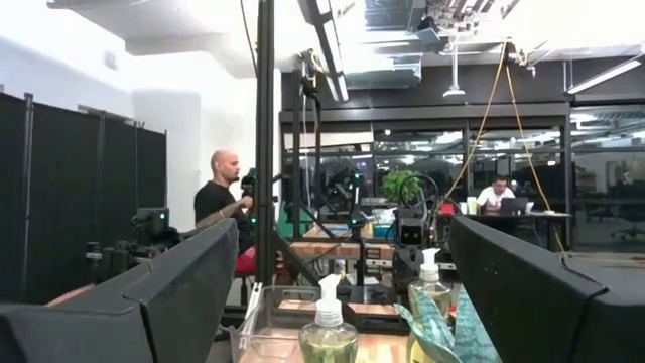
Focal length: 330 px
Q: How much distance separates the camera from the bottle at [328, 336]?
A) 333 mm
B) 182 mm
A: A)
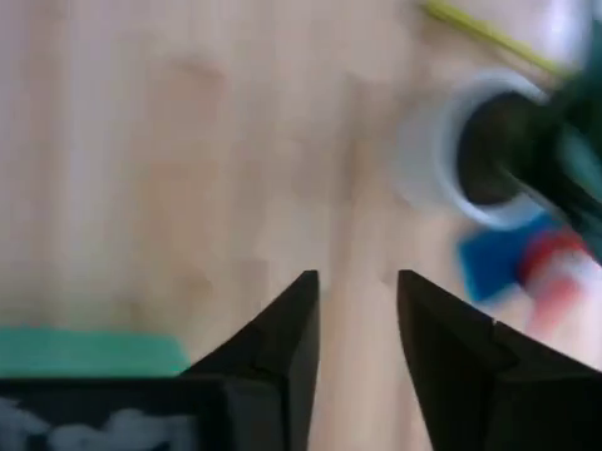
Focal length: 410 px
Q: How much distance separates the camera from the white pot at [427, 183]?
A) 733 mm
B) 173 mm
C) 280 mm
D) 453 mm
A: C)
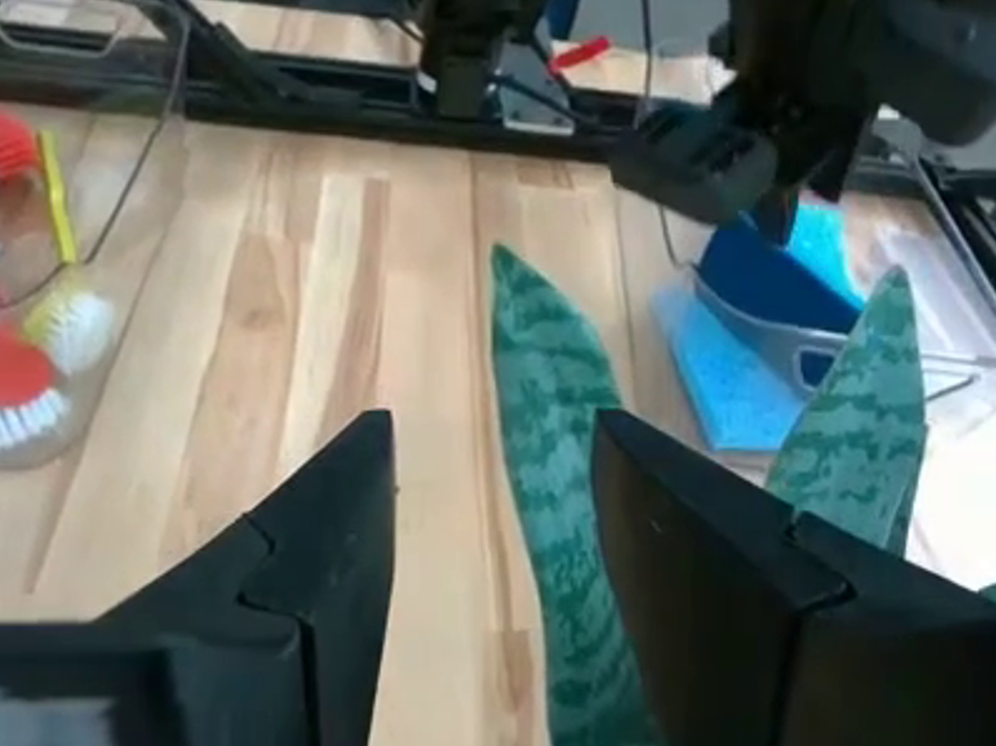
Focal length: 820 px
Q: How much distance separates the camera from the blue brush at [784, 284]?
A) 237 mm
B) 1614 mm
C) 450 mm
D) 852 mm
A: C)
